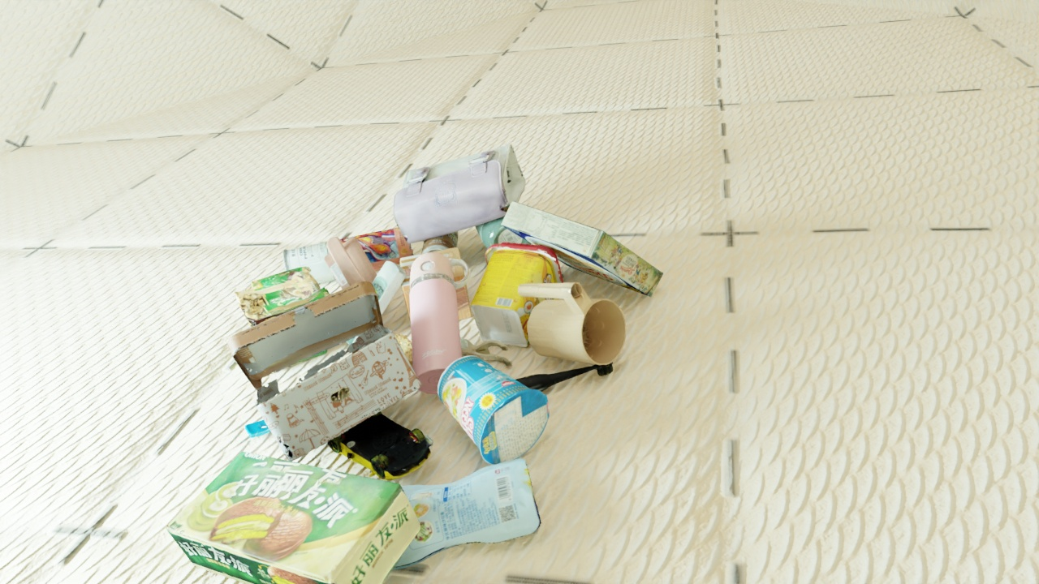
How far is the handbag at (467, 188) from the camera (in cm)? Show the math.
Endpoints: (393, 214), (524, 177)
Real size ≈ 22.7 cm
Size in pixels = √((524 - 393)² + (214 - 177)²) = 136 px
Focal length ≈ 740 px
Depth = focal length × real size / size in pixels = 740 × 22.7 / 136 = 123.5 cm
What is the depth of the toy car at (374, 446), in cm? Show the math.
Endpoints: (328, 444), (431, 441)
Real size ≈ 12.0 cm
Size in pixels = √((431 - 328)² + (444 - 441)²) = 103 px
Depth = focal length × real size / size in pixels = 740 × 12.0 / 103 = 86.2 cm
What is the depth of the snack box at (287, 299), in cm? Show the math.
Endpoints: (241, 309), (315, 278)
Real size ≈ 11.7 cm
Size in pixels = √((315 - 241)² + (309 - 278)²) = 80 px
Depth = focal length × real size / size in pixels = 740 × 11.7 / 80 = 108.2 cm
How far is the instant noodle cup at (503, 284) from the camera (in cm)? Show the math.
Endpoints: (518, 243), (518, 346)
Real size ≈ 14.8 cm
Size in pixels = 346 - 243 = 103 px
Depth = focal length × real size / size in pixels = 740 × 14.8 / 103 = 106.3 cm
